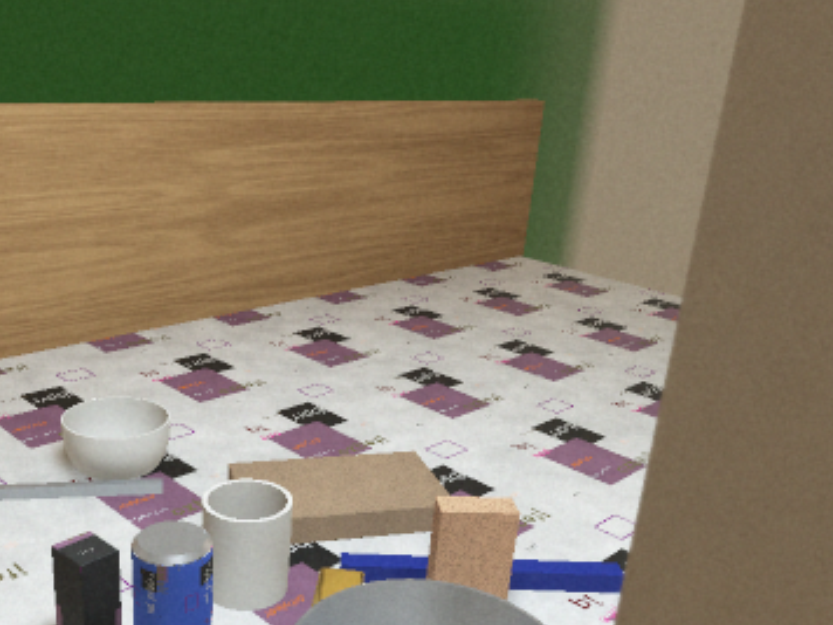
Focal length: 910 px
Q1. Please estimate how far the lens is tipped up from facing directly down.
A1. 74°

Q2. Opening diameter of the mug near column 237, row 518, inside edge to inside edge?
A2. 6.6 cm

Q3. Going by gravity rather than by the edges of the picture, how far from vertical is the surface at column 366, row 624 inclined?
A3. 28°

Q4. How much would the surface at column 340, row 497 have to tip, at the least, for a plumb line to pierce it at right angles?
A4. 0°

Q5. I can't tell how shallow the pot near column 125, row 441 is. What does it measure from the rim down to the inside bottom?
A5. 4.9 cm

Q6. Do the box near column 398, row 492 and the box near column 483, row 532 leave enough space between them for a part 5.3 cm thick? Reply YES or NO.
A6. YES

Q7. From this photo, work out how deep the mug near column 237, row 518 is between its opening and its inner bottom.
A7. 7.8 cm

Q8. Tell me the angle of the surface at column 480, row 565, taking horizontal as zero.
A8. 90°

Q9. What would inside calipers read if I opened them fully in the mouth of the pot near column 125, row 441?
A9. 10.8 cm

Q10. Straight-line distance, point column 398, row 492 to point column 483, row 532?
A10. 17.0 cm

